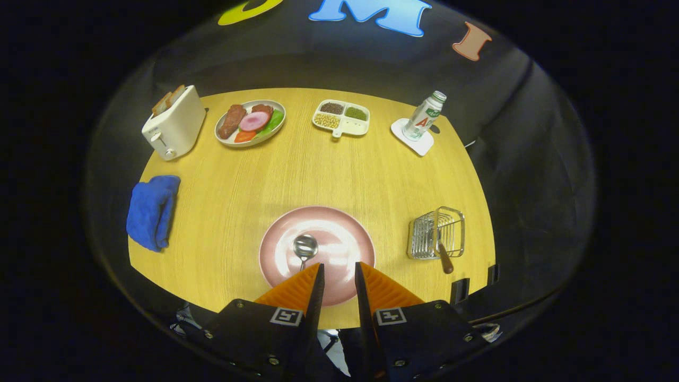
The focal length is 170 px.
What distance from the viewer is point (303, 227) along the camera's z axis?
0.283 meters

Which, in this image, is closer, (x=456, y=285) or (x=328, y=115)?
(x=456, y=285)

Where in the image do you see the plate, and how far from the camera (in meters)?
(345,234), 0.292 meters

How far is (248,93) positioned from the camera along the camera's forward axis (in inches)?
17.84

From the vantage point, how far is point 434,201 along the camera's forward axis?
37.9cm

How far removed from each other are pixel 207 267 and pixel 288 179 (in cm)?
25.7

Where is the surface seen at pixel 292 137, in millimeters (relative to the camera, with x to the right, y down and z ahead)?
(-120, -165, 380)

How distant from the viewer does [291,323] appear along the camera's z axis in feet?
0.186

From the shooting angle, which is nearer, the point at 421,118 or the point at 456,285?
the point at 456,285

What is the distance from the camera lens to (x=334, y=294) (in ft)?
0.807

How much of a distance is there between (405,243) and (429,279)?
112mm

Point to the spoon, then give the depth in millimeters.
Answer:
(305, 248), 265 millimeters

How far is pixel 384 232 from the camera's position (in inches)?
12.62

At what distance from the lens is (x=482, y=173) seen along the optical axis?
0.642m

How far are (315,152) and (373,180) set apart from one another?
0.145 m

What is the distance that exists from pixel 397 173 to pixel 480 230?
1.041 ft

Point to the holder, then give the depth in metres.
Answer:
[435, 234], 0.243 metres

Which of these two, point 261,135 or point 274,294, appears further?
point 261,135

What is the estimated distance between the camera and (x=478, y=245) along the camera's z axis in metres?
0.353

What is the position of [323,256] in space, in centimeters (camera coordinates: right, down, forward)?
(-3.2, 11.1, 27.3)
